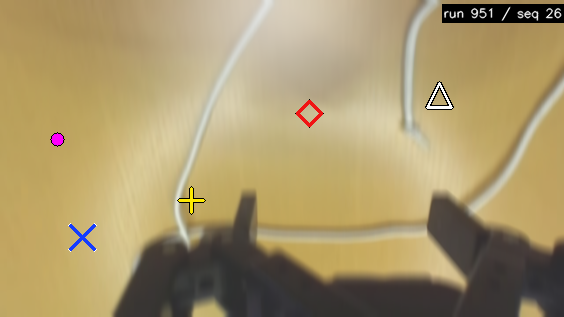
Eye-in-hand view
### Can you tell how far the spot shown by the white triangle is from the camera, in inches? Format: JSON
{"value_in": 10.6}

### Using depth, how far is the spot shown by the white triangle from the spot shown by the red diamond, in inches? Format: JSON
{"value_in": 4.3}

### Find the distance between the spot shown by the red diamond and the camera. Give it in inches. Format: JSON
{"value_in": 10.8}

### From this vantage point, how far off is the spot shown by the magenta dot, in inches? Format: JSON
{"value_in": 11.0}

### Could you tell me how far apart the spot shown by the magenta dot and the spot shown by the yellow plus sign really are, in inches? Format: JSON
{"value_in": 4.9}

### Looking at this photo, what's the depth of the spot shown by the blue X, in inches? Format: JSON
{"value_in": 12.6}

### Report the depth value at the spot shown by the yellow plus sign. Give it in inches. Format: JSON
{"value_in": 12.0}

